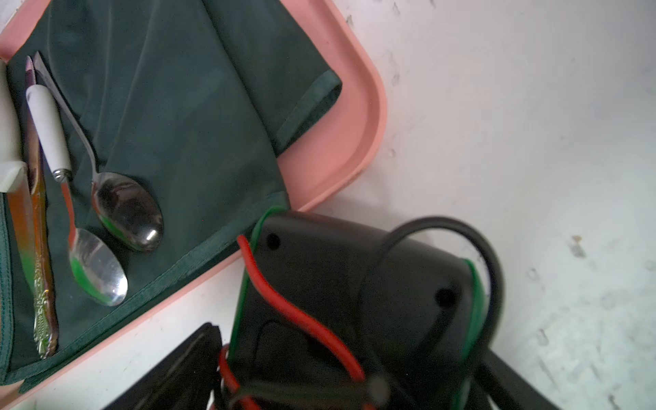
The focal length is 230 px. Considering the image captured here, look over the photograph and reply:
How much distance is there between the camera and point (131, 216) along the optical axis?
0.427 feet

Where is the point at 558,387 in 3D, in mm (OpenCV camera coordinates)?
(85, 64, 85)

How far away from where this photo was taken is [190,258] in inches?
4.74

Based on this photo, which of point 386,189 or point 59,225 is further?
point 59,225

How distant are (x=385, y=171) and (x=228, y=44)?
4.02 inches

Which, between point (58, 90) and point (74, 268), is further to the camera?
point (58, 90)

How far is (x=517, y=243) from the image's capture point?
9.2 cm

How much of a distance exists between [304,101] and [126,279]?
0.466 ft

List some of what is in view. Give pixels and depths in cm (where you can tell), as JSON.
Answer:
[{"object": "pink tray", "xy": [354, 142], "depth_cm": 11.1}, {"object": "black multimeter", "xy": [354, 276]}]

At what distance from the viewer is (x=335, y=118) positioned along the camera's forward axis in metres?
0.113

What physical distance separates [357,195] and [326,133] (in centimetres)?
3.2

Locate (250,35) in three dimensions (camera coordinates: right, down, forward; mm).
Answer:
(-40, -79, 117)

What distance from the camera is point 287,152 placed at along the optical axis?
0.118 m

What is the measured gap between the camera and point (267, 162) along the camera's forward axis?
0.108 metres

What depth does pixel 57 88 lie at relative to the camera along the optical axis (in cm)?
16.4

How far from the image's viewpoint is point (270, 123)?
0.114 m

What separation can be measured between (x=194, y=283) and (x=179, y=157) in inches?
2.56

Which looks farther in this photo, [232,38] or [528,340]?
[232,38]
